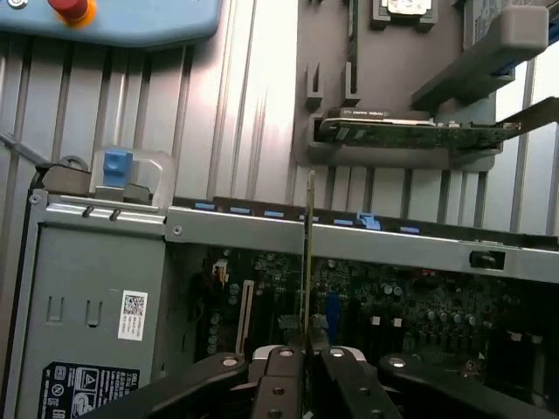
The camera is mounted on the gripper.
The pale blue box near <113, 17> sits 30 cm from the camera.
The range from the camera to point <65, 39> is 34 cm.
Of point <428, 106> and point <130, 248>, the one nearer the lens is point <130, 248>.
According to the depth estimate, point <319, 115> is 31 cm from the camera.
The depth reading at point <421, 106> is 35 cm.
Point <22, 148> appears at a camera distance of 33 cm.
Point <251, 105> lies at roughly 35 cm from the camera.
